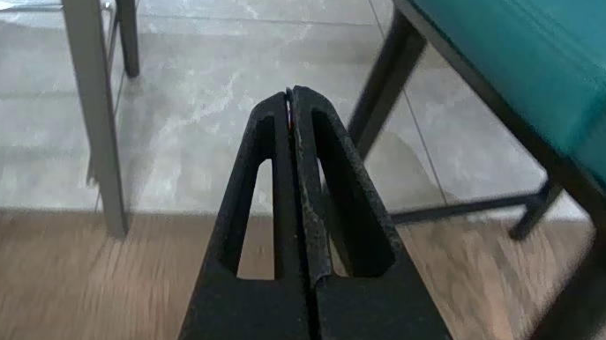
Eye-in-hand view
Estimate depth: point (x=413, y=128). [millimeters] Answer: 1199 millimeters.
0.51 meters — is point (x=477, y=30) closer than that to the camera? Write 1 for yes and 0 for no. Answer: 1
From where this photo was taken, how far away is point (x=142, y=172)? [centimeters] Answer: 101.1 centimeters.
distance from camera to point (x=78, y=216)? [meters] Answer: Its depth is about 0.925 meters.
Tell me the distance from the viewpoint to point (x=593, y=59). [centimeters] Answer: Around 29.7 centimeters.
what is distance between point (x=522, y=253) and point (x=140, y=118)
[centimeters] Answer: roughly 73.9 centimeters
